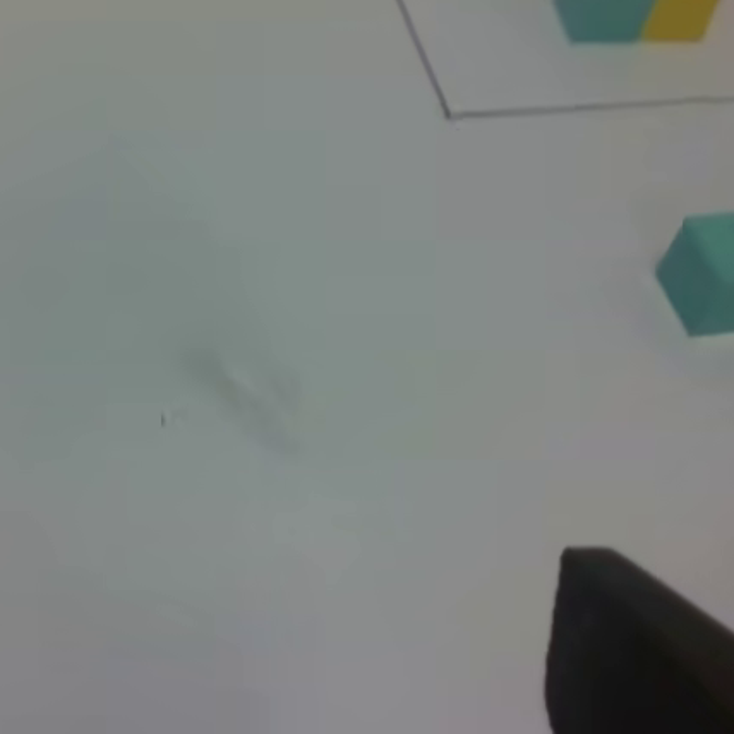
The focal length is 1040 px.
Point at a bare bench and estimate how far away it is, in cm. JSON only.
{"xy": [98, 254], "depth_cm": 49.3}
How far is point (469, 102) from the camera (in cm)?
57.0
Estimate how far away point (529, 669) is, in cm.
37.7
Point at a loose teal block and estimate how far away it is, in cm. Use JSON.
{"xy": [717, 271], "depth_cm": 45.4}
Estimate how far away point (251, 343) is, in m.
0.463
